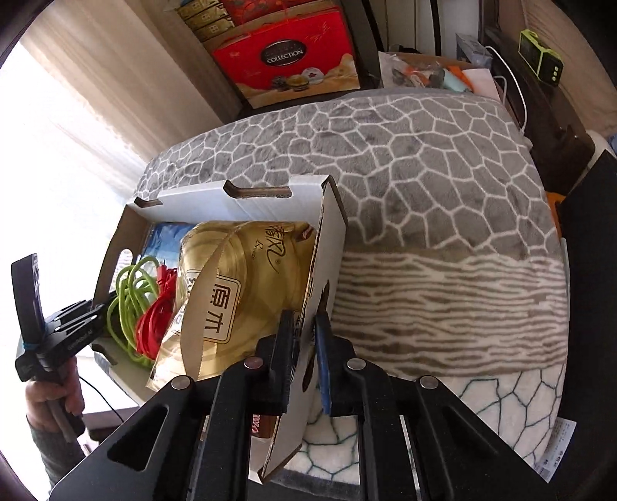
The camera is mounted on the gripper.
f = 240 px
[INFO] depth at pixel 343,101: 24 cm
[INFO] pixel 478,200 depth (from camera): 16 cm
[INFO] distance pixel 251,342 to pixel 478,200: 20 cm
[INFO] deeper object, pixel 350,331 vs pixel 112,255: Pixel 112,255
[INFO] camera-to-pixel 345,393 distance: 7 cm
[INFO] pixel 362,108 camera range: 23 cm
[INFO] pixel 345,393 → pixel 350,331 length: 9 cm
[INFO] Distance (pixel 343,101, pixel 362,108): 3 cm
